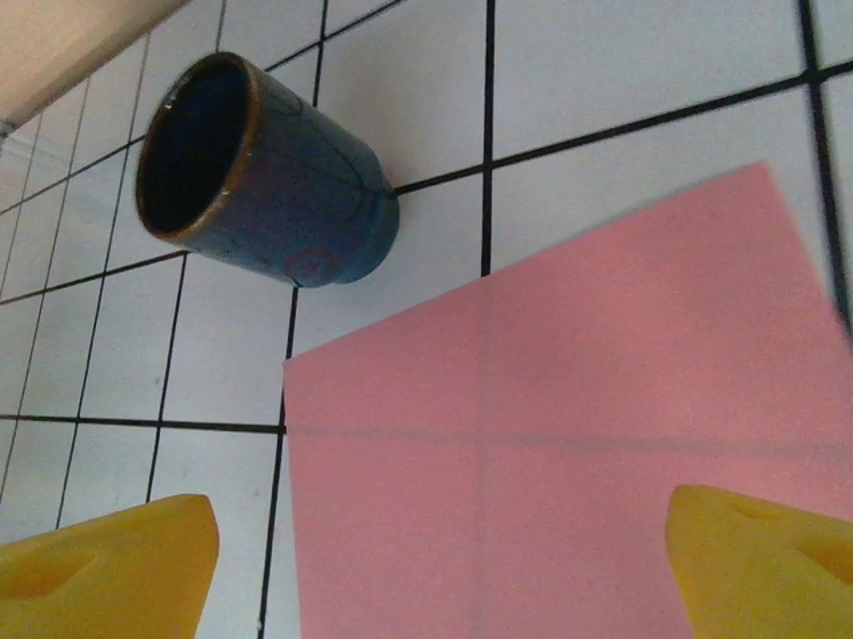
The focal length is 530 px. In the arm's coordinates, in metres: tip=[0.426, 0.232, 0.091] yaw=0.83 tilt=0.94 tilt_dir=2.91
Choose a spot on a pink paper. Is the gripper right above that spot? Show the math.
Pink paper: at (573, 439)
Going straight down, the gripper lands at: (584, 508)
Gap right in the picture ≈ -0.001 m
Gap up in the picture ≈ 0.020 m
Picture right, in the arm's axes = (cos(yaw), sin(yaw)) = (cos(0.83), sin(0.83)) = (0.675, 0.738)
Picture up, in the arm's axes = (-sin(yaw), cos(yaw)) = (-0.738, 0.675)
Move = gap right × picture right + gap up × picture up = -0.001 × (0.675, 0.738) + 0.020 × (-0.738, 0.675) = (-0.015, 0.013) m
New position = tip + move = (0.426, 0.232) + (-0.015, 0.013) = (0.411, 0.245) m
Distance to move = √((-0.015)² + 0.013²) = 0.01985 m
Lined up (within 0.02 m)? 0.01985 < 0.02, so yes
